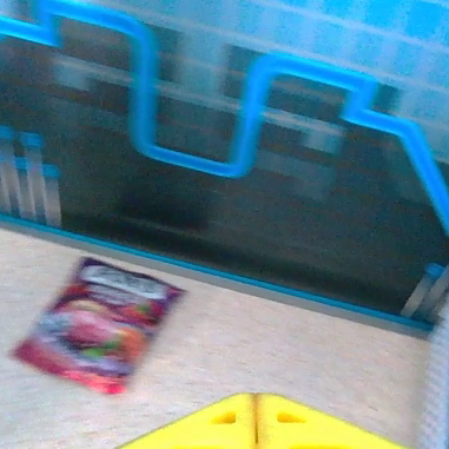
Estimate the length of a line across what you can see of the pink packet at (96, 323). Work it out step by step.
Physical span ≈ 14.4 cm
Opposite edges: (63, 379), (129, 271)
Span in the image = √((129 − 63)² + (379 − 271)²) = 127 px
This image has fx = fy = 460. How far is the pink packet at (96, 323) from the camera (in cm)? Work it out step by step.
Distance from the camera = focal length × physical span / span in the image = 460 × 14.4 / 127 = 52.2 cm
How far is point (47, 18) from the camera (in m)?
0.451
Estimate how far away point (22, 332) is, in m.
0.503
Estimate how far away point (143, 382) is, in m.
0.489
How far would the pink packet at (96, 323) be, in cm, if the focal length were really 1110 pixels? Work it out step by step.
Distance from the camera = focal length × physical span / span in the image = 1110 × 14.4 / 127 = 125.9 cm
